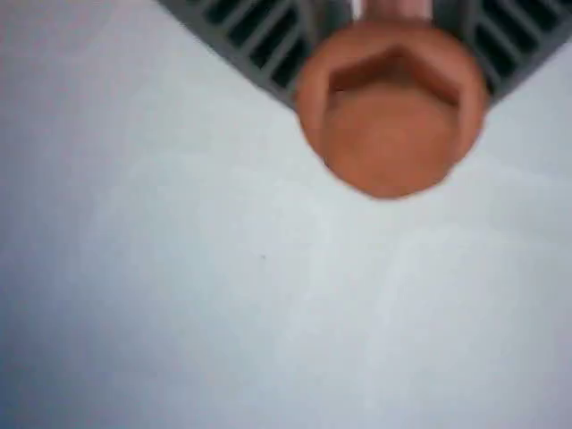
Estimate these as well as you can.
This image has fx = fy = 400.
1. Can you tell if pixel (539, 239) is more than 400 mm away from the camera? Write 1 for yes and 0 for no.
0
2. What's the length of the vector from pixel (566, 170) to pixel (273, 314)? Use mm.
171 mm
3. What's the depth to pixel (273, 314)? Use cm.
23.5 cm
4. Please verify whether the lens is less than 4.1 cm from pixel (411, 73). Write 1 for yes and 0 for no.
0
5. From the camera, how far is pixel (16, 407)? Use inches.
10.3 in
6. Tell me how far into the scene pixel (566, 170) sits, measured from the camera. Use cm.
20.2 cm
